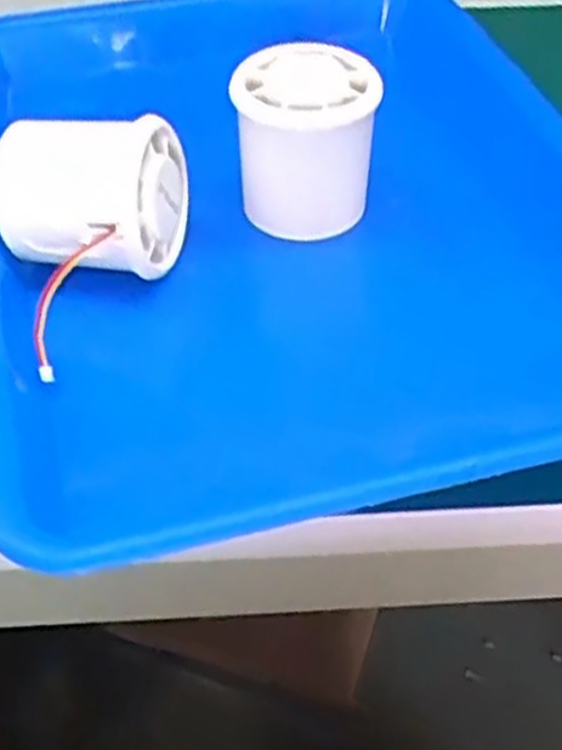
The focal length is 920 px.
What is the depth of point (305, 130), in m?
0.343
